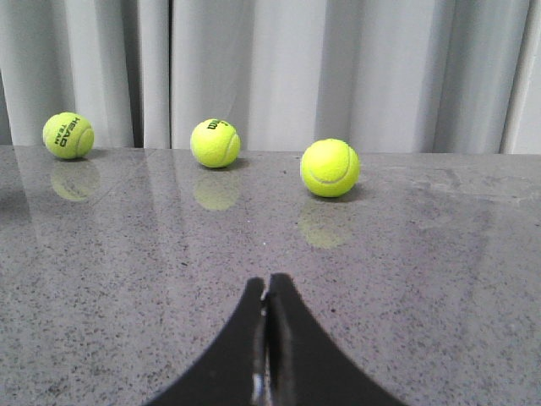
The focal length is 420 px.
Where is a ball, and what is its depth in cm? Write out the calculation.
Location: (329, 167)
Opposite edges: (300, 168), (360, 168)
Apparent size = 360 - 300 = 60 px
Actual size ≈ 6.7 cm
Distance = focal length × actual size / apparent size = 420 × 6.7 / 60 = 46.9 cm
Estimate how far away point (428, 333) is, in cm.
26.2
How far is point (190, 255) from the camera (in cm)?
35.0
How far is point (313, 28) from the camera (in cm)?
60.7
